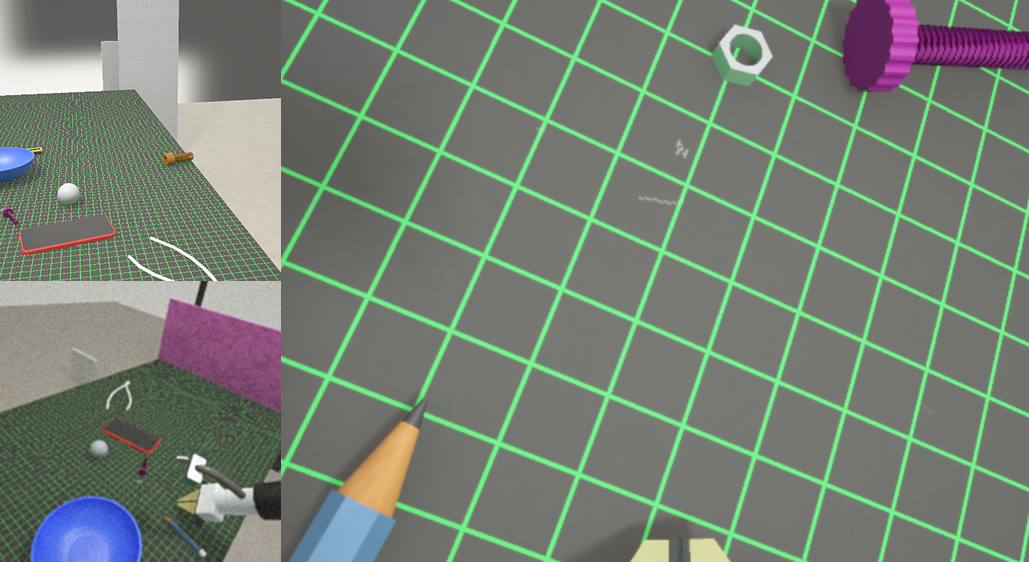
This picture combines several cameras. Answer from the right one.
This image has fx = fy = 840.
(1) What's the forward offset of the bolt from the fingertips along the tool axis, in cm?
Solution: 5.8cm
(2) In order to align with the nut, should the arm translate left or right?
Solution: right
(3) Vertically, in the tool's frame, how far is it from the tool tip's line to the nut, in cm?
Solution: up 7.2cm
(4) How far should you strafe to line up with the bolt, in cm?
Solution: right 4.2cm
(5) How far ahead of your fingertips is the nut, counting only the way the gripper faces, in cm?
Solution: 6.7cm
